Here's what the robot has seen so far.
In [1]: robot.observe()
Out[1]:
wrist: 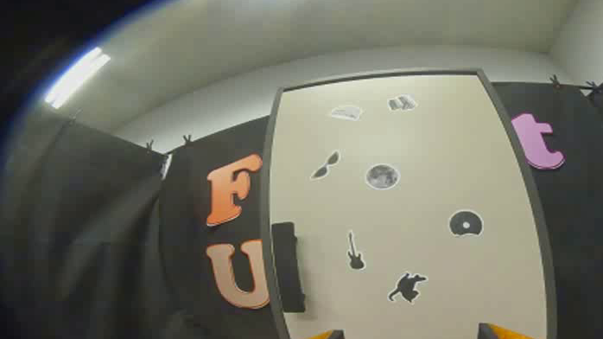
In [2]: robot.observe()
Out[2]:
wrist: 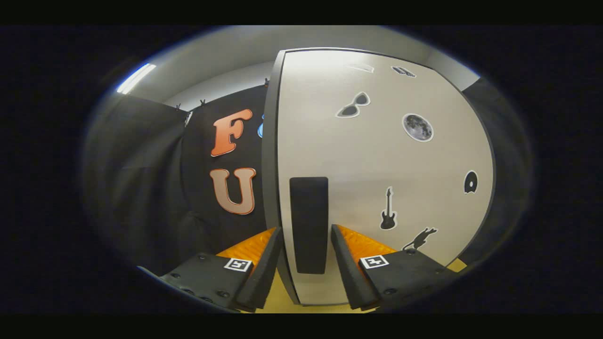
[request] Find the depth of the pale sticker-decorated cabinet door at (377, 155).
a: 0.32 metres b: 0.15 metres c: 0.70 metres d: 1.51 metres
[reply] b
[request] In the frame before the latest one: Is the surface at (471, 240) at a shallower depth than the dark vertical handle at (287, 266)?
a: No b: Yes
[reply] b
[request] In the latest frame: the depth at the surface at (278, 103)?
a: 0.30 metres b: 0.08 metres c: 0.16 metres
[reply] c
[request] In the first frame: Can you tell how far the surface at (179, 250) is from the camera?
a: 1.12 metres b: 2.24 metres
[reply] a
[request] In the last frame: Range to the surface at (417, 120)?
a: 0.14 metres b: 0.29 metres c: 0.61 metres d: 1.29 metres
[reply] a
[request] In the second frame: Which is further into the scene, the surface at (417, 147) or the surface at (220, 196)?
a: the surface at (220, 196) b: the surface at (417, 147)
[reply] a
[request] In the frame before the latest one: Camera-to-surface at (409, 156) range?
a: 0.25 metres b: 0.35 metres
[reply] b
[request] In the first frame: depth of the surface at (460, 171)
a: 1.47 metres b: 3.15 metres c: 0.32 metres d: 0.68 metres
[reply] c
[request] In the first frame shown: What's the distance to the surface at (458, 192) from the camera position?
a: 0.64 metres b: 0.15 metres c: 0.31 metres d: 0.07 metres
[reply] c
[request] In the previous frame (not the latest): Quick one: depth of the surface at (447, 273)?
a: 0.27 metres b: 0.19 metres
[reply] a
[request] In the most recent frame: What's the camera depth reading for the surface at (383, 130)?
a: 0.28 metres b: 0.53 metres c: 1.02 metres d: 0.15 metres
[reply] d
